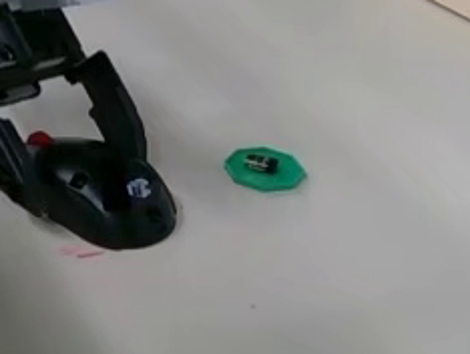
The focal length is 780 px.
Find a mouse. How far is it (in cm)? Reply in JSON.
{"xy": [101, 194], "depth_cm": 40.0}
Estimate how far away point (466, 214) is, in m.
0.442
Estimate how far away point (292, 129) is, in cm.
51.7
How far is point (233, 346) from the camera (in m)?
0.337
